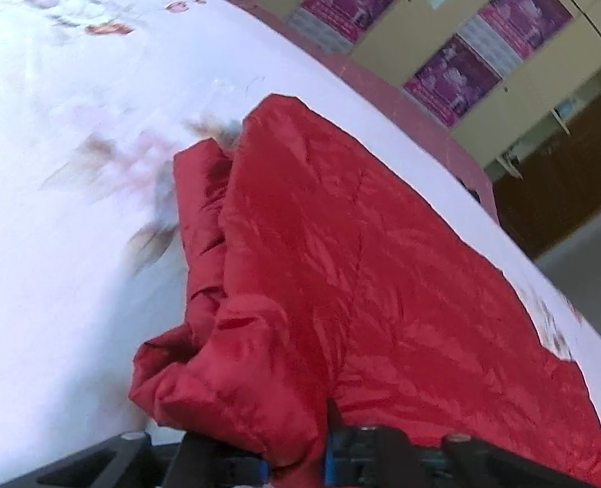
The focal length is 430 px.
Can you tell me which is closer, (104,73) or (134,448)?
(134,448)

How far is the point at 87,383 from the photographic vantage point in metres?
0.146

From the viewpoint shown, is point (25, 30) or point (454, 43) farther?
point (454, 43)

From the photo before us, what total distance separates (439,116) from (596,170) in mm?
1501

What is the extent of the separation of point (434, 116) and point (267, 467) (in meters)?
2.551

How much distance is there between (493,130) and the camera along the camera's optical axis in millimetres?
2340

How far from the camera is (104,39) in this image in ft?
1.019

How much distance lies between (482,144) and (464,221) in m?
2.150

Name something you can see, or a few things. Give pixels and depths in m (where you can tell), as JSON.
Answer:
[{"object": "red quilted jacket", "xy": [365, 263]}, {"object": "wooden door", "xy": [592, 150], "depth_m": 2.593}]

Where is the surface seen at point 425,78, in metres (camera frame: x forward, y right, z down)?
(2.248, 0.713, -0.980)

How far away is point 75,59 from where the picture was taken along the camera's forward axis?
271mm

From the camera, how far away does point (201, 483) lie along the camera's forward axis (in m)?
0.069

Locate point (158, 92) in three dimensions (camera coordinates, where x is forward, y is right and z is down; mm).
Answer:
(304, -110, -121)

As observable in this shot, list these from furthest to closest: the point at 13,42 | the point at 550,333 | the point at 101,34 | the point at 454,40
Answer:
the point at 454,40 → the point at 550,333 → the point at 101,34 → the point at 13,42

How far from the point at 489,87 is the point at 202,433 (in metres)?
2.579

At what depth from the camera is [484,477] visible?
0.069 meters

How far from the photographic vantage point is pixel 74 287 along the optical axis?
0.169m

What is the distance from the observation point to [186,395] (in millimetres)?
92
